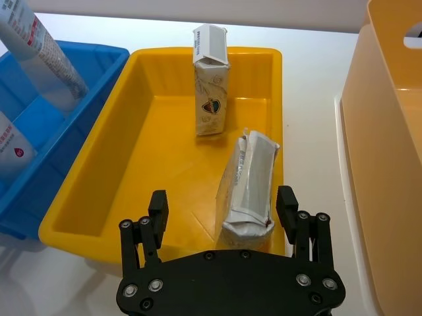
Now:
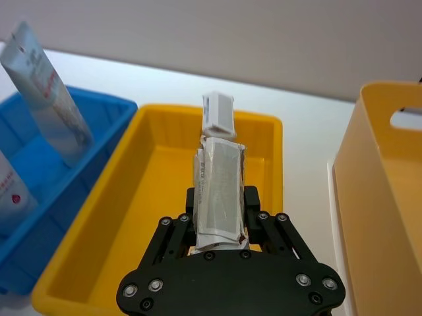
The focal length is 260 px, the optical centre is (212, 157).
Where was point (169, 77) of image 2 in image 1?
[164, 26]
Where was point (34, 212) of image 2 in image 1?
[35, 161]
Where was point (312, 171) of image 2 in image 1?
[318, 107]
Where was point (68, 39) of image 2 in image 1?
out of view
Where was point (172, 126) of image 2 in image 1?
[167, 71]
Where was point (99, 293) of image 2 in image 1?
[108, 234]
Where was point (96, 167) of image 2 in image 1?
[93, 117]
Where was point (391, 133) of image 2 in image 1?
[405, 54]
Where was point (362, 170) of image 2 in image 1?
[368, 92]
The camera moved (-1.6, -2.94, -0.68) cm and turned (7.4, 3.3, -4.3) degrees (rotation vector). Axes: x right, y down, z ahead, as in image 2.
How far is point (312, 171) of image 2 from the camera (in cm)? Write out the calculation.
Same point in image 1: (318, 107)
Lens distortion: small
With the camera's turn undone = (318, 107) rotated by (-7.4, -3.3, 4.3) degrees = (302, 149)
Shift in y = 149 − 171 = -22 px
Pixels from centre = 149 − 157 = -8 px
Depth = (focal length × move down − pixels from centre × move ahead) ÷ shift = (260 × (-2.94) − (-8) × (-0.68)) ÷ (-22) = (-764.4 − 5.44) ÷ (-22) = -769.84 ÷ (-22) = 35.0 cm
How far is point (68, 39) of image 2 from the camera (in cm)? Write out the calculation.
Same point in image 1: out of view, so can't triangulate
Depth by eye ≈ 53.4 cm
